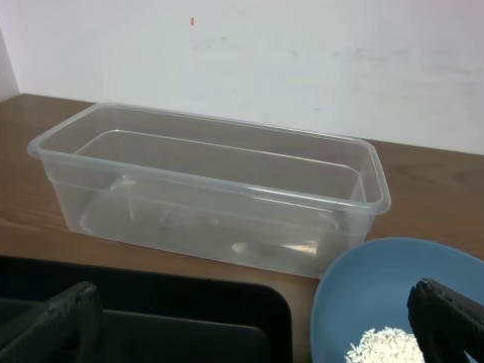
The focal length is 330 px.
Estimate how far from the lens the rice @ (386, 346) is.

9.4 inches

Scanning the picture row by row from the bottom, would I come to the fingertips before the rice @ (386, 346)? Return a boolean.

false

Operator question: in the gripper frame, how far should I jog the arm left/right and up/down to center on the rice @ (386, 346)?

3.8 inches to the right / 5.5 inches down

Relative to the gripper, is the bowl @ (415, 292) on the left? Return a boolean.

false

